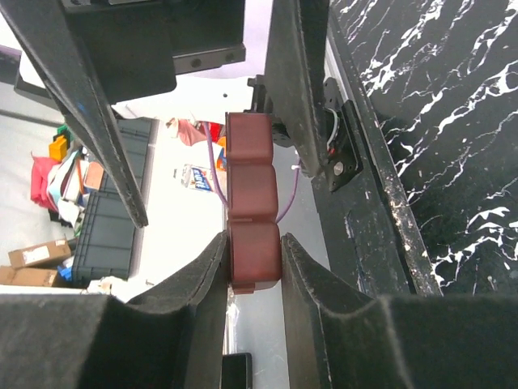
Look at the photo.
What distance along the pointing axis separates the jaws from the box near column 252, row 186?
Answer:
15 millimetres
